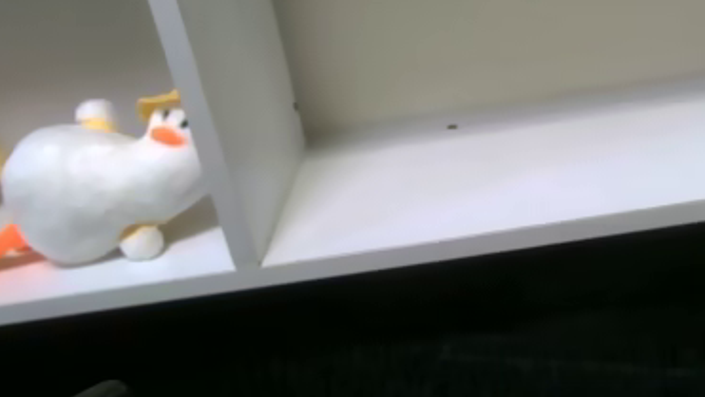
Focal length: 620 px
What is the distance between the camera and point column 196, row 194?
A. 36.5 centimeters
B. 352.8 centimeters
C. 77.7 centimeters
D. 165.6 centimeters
A
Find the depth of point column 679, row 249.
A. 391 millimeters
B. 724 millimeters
A
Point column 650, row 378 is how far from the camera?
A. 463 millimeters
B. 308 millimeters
B
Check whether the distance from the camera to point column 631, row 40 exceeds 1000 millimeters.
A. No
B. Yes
A
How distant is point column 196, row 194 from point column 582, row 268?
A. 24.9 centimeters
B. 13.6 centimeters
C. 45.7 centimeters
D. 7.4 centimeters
A
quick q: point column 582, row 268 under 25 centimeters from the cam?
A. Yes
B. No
B
